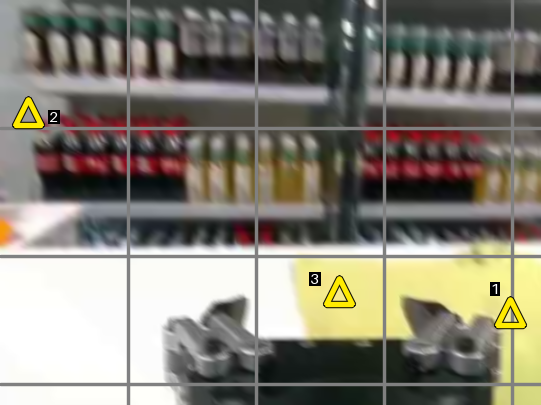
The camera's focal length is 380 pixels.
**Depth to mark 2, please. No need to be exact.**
1143 mm

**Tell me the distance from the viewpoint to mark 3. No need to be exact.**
481 mm

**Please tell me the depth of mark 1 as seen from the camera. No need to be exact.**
431 mm

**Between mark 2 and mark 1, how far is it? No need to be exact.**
1263 mm

